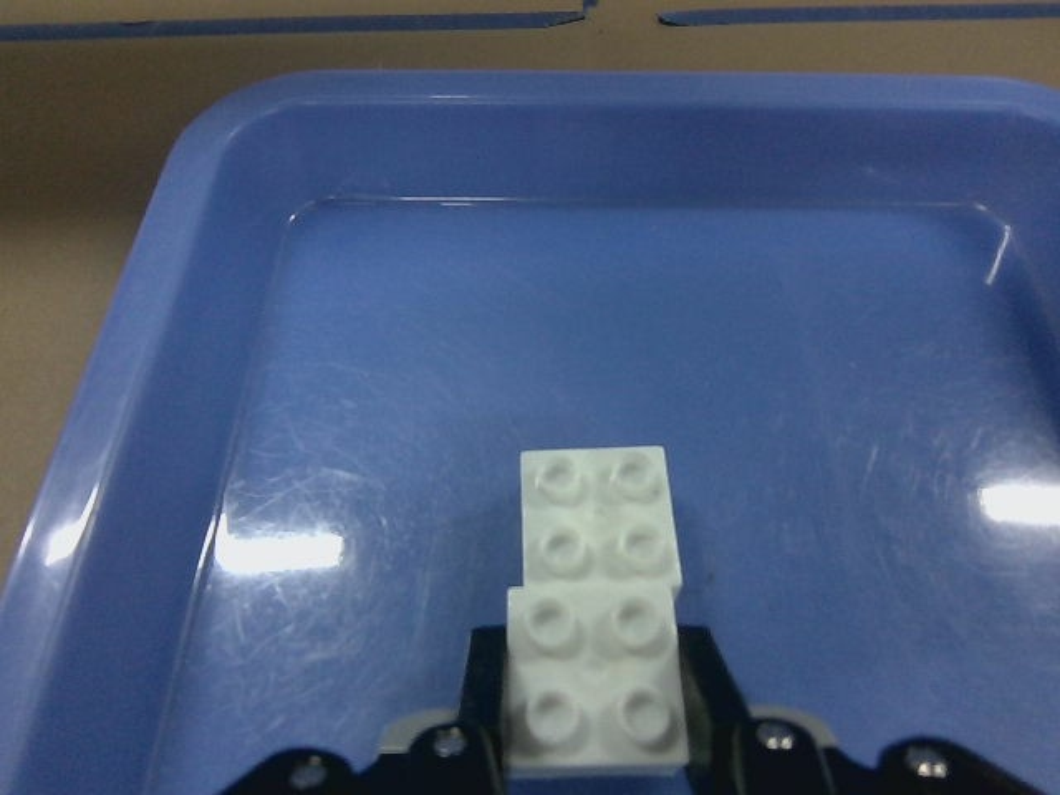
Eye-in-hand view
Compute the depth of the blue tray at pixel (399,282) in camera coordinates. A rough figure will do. 22 centimetres
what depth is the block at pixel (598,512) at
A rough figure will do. 16 centimetres
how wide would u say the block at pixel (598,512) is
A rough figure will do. 3 centimetres
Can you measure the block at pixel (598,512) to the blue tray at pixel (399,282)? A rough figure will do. 10 centimetres
